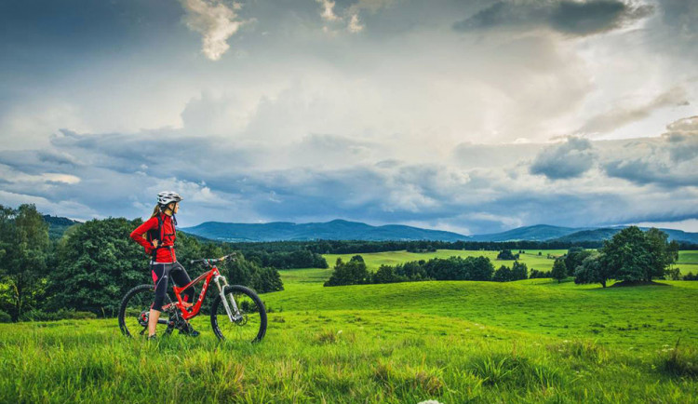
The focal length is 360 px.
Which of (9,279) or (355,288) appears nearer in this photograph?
(9,279)

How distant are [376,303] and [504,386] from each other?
60203 millimetres

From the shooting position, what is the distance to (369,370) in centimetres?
464

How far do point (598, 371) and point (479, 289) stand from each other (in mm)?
69271

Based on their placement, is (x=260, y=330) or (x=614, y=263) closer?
(x=260, y=330)

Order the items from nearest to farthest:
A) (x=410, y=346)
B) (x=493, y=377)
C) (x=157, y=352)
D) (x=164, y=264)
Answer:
(x=493, y=377), (x=157, y=352), (x=410, y=346), (x=164, y=264)

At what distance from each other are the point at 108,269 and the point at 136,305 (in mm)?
35466

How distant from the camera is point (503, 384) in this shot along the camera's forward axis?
14.3 ft

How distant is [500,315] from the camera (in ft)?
163

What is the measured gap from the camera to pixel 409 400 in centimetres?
355

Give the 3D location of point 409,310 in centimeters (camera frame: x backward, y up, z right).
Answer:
(-5491, -1672, 926)

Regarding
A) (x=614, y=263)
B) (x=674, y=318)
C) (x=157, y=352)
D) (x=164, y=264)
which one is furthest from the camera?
(x=614, y=263)

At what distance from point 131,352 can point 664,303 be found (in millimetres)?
76121

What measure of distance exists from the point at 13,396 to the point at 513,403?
487 centimetres

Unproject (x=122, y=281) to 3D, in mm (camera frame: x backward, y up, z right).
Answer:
(-38531, -8611, -24523)

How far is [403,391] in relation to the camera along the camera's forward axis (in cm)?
376

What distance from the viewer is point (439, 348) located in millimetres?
6676

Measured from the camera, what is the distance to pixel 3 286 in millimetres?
51375

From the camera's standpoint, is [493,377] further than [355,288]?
No

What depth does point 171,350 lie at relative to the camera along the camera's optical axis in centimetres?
542

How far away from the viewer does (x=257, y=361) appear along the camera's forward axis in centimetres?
477

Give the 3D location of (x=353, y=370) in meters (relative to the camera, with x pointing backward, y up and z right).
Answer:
(-4.70, -2.23, 0.06)

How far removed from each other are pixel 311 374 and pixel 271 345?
2.38 metres
